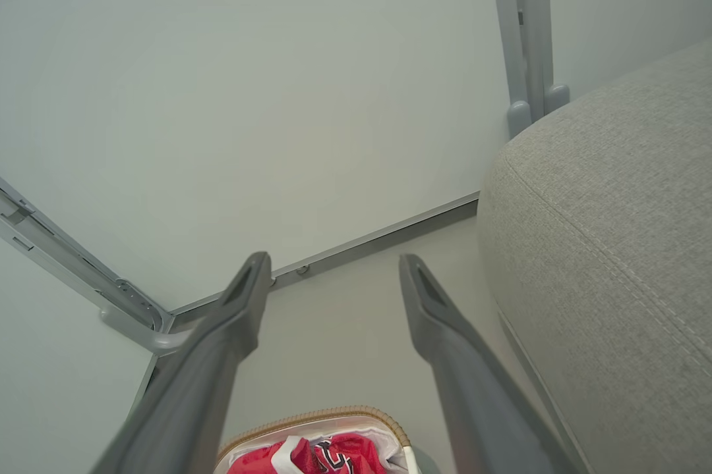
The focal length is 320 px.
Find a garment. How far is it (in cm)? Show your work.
Position in the image: (342, 455)
Edge pixels: (248, 453), (376, 453)
Apparent span = 376 - 248 = 128 px
Physical span ≈ 16.1 cm
Distance = focal length × physical span / apparent span = 320 × 16.1 / 128 = 40.2 cm
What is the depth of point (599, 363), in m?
0.214
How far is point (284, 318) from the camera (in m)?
0.785
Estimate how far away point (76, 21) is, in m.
0.464
